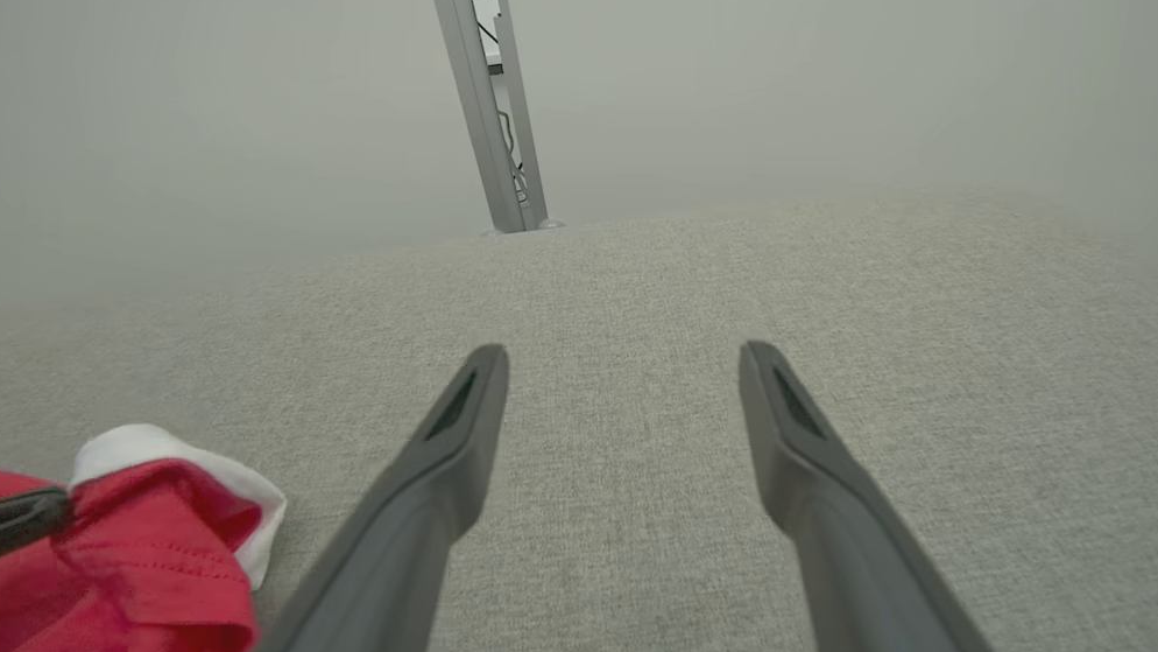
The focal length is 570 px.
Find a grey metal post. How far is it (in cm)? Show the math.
Position in the image: (475, 42)
Endpoints: (444, 42), (513, 28)
Size in the image = √((513 − 444)² + (42 − 28)²) = 70 px
Actual size ≈ 7.2 cm
Distance from the camera = focal length × actual size / size in the image = 570 × 7.2 / 70 = 58.6 cm
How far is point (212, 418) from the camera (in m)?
0.24
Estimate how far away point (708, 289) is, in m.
0.30
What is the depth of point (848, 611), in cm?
6.4
